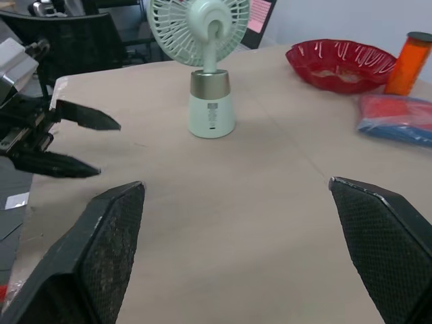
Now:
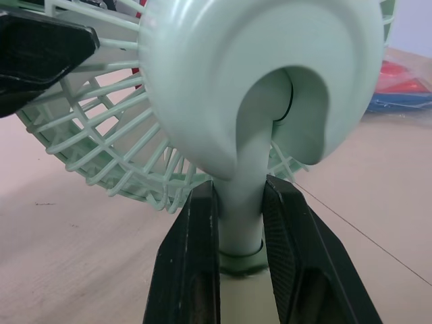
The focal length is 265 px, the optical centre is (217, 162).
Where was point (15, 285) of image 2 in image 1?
[116, 183]
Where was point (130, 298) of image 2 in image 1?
[189, 210]
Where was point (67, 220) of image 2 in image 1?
[152, 154]
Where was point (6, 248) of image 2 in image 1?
[110, 160]
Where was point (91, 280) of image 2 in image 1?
[164, 193]
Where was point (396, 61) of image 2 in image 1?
out of view
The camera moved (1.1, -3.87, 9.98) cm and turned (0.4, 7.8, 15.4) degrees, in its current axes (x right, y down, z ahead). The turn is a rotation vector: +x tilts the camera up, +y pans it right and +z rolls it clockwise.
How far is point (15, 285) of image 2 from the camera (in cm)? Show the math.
In image 1: (116, 183)
Lens distortion: small
Without the rotation = (116, 183) rotated by (-0.4, -7.8, -15.4) degrees = (83, 219)
Disparity in x = 83 - 15 = 68 px
Pixels from centre = 83 - 217 = -134 px
Depth = (focal length * move right - pixels from centre * move ahead) / disparity = (265 * 1.1 - (-134) * 9.98) / 68 = (291.5 - (-1337.32)) / 68 = 1628.82 / 68 = 24.0 cm
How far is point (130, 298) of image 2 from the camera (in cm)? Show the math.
In image 1: (189, 210)
Lens distortion: small
Without the rotation = (189, 210) rotated by (-0.4, -7.8, -15.4) degrees = (167, 224)
Disparity in y = 224 - 298 = -74 px
Pixels from centre = 224 - 162 = 62 px
Depth = (focal length * move down - pixels from centre * move ahead) / disparity = (265 * (-3.87) - 62 * 9.98) / (-74) = (-1025.55 - 618.76) / (-74) = -1644.31 / (-74) = 22.2 cm
